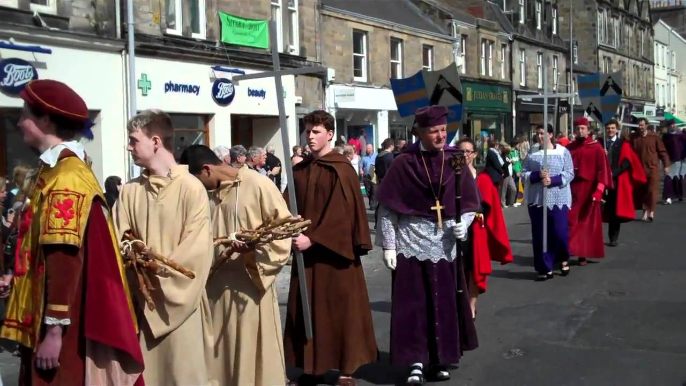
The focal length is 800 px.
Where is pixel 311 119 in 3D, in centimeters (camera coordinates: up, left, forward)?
(52, 23, 567)

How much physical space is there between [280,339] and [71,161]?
205 centimetres

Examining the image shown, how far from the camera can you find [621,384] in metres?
5.64

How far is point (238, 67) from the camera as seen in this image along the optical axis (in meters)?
20.4

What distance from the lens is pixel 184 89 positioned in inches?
734

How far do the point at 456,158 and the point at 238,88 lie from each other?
50.6ft

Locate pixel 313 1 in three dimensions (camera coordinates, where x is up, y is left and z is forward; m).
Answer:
(5.52, 0.84, 23.05)

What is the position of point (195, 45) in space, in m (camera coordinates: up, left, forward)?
(3.47, 3.47, 18.81)

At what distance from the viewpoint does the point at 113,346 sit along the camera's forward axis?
11.1 ft

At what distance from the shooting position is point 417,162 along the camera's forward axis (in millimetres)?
5871

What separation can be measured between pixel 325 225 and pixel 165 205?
5.71ft

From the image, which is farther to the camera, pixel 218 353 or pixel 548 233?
pixel 548 233

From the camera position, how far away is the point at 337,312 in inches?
222

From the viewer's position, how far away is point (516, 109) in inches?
1550

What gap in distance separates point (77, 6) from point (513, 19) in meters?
28.8

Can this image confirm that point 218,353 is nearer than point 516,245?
Yes

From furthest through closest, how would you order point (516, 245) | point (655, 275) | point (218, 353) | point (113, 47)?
1. point (113, 47)
2. point (516, 245)
3. point (655, 275)
4. point (218, 353)

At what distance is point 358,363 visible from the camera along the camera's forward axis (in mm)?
5625

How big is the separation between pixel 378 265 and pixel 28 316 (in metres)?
8.67

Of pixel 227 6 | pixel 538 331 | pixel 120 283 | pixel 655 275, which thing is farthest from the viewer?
pixel 227 6

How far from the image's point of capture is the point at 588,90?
15398mm

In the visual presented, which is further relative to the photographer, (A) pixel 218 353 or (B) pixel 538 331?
(B) pixel 538 331

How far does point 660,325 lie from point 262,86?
51.5ft
